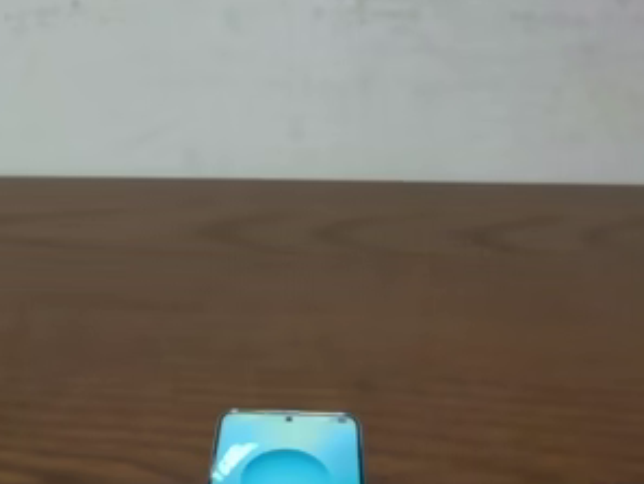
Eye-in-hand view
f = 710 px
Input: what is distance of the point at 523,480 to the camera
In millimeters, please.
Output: ~328 millimeters.
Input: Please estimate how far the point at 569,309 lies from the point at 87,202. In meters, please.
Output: ~0.371 meters.
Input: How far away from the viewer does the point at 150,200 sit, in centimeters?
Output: ~57.4 centimeters.
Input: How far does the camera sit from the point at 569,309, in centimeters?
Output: ~46.4 centimeters.
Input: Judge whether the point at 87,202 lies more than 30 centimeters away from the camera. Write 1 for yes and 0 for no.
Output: 1
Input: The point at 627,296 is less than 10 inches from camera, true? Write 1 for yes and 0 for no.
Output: 0
